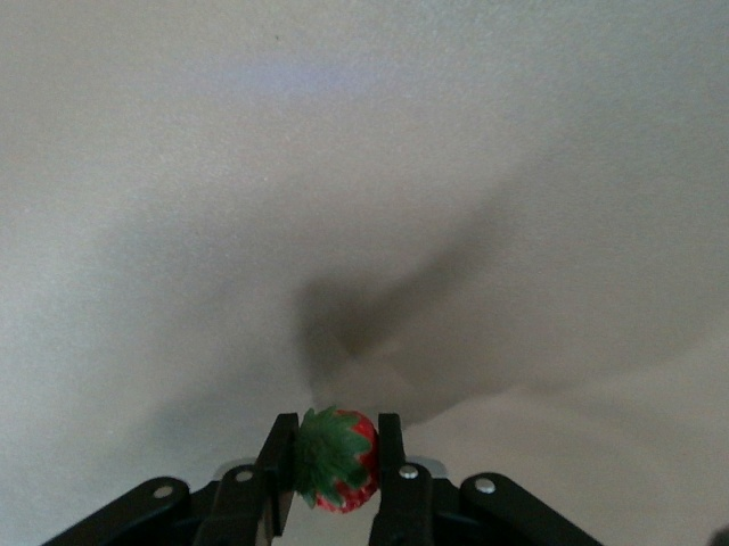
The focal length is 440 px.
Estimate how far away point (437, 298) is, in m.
0.151
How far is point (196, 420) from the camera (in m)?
0.177
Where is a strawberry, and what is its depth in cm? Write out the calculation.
Position in the image: (336, 458)
Edge pixels: (334, 511), (339, 410)
Apparent span = sqrt((339 - 334)^2 + (511 - 410)^2) = 101 px
Actual span ≈ 3.0 cm
Distance = focal length * actual span / apparent span = 440 * 3.0 / 101 = 13.1 cm
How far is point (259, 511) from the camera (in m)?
0.097
